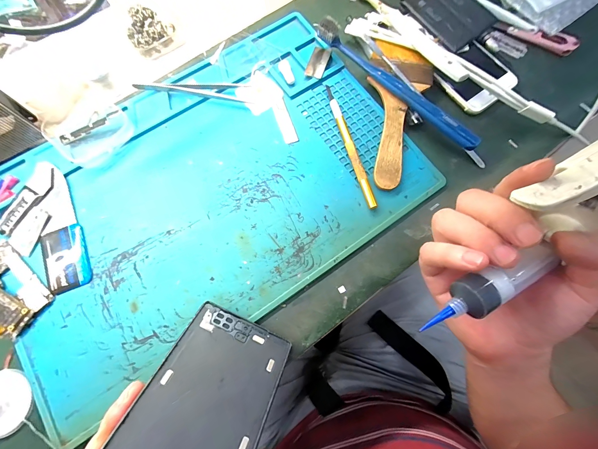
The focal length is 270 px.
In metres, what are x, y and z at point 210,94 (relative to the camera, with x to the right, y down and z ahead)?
(-0.089, -0.130, 0.273)

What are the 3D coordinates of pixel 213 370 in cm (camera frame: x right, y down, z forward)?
(-5.7, 9.8, 18.2)

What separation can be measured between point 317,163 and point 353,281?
11.4cm

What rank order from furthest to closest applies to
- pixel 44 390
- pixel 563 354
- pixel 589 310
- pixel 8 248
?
1. pixel 563 354
2. pixel 8 248
3. pixel 44 390
4. pixel 589 310

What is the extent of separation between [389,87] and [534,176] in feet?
0.530

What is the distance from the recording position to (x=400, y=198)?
249 millimetres

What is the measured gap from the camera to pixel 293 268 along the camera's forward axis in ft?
0.763

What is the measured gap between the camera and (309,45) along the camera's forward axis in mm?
289

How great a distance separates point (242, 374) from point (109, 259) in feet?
0.500

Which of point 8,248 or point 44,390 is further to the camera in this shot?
point 8,248

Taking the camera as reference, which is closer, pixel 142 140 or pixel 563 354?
pixel 142 140

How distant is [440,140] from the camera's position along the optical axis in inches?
10.49

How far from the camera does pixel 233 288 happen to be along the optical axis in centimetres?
22.9

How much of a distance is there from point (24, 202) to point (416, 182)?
353mm

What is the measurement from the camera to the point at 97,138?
25.7 cm

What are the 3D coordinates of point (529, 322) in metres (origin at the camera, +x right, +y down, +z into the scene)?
(0.154, 0.066, 0.181)

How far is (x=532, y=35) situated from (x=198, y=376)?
1.489ft

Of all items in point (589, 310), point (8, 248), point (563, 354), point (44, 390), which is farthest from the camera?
point (563, 354)

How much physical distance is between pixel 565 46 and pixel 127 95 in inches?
18.01

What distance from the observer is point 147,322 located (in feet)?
0.725

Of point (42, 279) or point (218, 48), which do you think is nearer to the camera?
point (42, 279)

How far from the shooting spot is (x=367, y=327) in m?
0.460

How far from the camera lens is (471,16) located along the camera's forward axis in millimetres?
282
